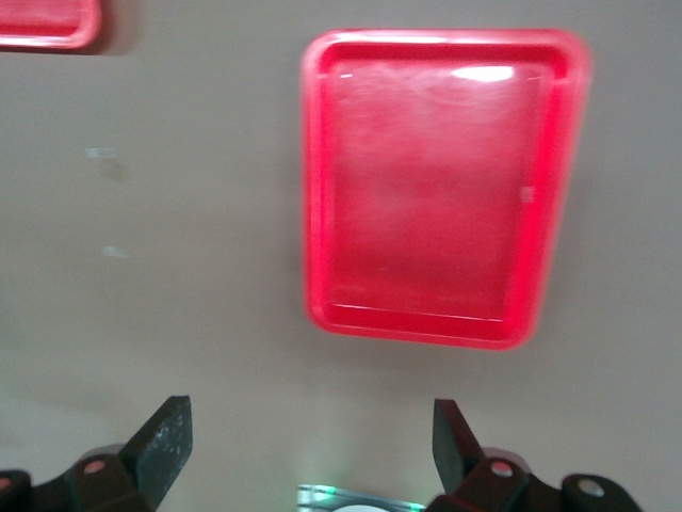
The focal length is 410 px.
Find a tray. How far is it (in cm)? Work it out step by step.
Pixel: (442, 187)
Endpoints: (445, 30), (445, 345)
Size in the image = 345 - 30 = 315 px
Actual size ≈ 33.7 cm
Distance = focal length * actual size / size in the image = 410 * 33.7 / 315 = 43.9 cm
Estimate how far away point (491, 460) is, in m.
0.109
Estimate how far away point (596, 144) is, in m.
0.417
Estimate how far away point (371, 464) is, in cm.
61.2
